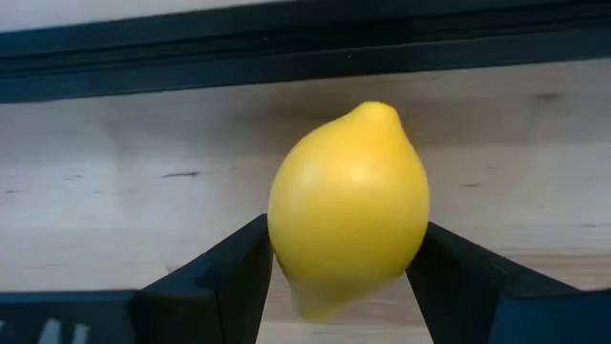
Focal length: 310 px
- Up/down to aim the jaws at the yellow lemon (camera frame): Up
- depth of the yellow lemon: 3.0in
